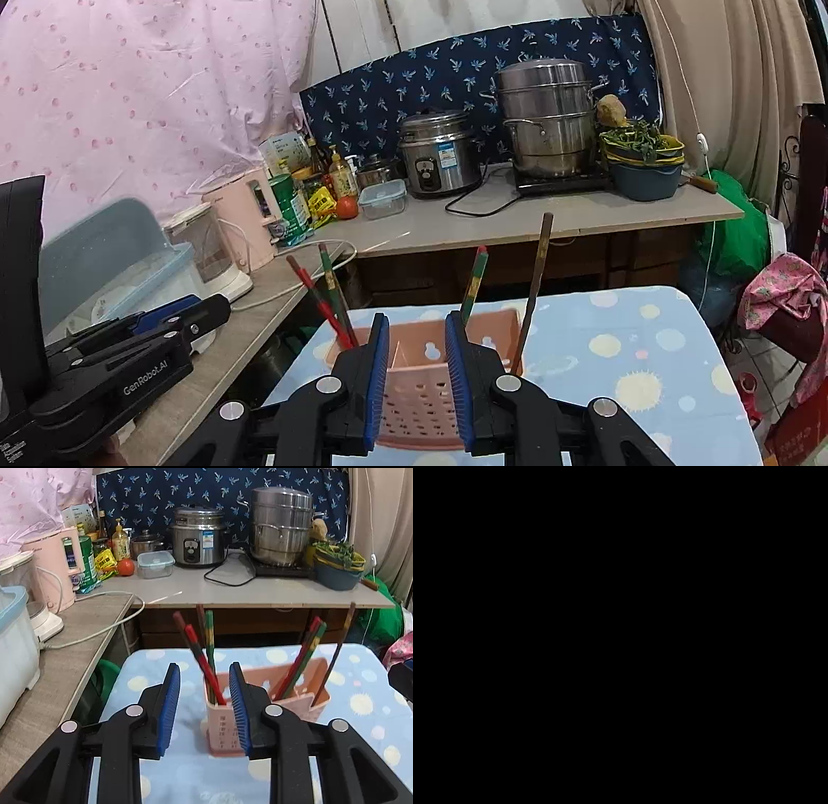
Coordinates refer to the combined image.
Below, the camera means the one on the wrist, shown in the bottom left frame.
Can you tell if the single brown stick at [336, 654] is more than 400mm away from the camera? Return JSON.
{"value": false}
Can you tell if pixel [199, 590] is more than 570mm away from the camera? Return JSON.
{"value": true}
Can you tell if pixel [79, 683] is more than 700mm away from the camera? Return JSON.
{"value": false}
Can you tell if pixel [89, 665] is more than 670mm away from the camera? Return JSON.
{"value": false}
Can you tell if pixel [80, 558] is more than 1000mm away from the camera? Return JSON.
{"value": false}
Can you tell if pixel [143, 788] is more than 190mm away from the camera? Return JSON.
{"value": true}
